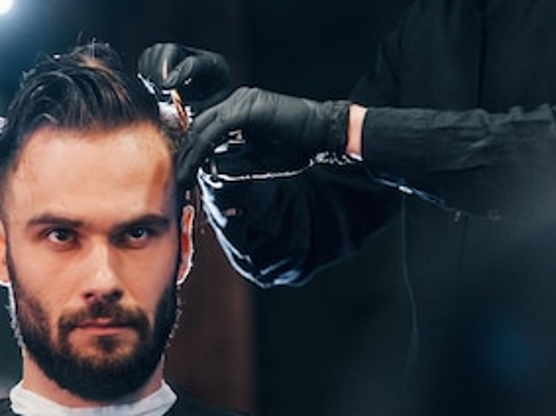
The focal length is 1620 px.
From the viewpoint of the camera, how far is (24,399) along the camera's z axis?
7.79ft

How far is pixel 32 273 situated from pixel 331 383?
923 millimetres

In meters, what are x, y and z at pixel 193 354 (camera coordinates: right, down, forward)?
(-0.14, 0.24, 2.63)

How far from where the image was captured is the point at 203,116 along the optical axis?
212cm

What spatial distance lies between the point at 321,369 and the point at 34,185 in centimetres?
110

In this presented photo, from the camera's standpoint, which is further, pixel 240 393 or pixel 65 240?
pixel 240 393

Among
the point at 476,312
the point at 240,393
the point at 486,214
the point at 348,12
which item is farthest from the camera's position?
the point at 240,393

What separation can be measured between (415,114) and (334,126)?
105 millimetres

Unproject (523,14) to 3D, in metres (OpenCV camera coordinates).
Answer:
(0.33, -0.26, 2.16)

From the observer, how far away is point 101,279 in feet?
7.67

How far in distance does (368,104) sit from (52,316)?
55cm

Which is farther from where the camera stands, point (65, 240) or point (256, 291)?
point (256, 291)

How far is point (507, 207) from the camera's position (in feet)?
6.57

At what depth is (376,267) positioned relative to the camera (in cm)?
231

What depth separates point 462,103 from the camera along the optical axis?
219 cm

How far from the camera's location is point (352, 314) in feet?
10.2

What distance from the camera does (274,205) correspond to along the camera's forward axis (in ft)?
7.29

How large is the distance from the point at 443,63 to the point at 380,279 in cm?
31

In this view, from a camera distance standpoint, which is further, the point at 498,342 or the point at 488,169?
the point at 488,169

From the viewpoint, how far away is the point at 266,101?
2094 millimetres

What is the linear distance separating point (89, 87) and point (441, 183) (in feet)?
1.82

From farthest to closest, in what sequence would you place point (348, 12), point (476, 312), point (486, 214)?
1. point (348, 12)
2. point (486, 214)
3. point (476, 312)

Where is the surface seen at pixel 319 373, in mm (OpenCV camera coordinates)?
(82, 333, 3267)
